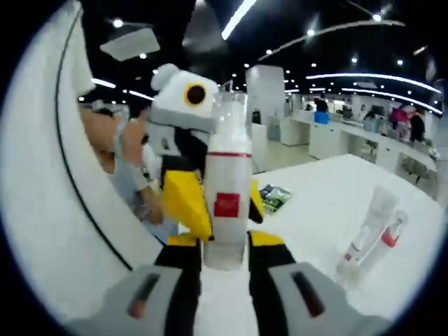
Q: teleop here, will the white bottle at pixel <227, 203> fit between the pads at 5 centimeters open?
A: Yes.
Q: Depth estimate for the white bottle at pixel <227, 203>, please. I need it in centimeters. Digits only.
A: 8.5
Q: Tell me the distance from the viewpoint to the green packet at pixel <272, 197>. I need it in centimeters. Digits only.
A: 48.4
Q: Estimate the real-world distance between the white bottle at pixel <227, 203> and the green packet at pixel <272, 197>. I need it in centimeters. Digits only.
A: 43.9
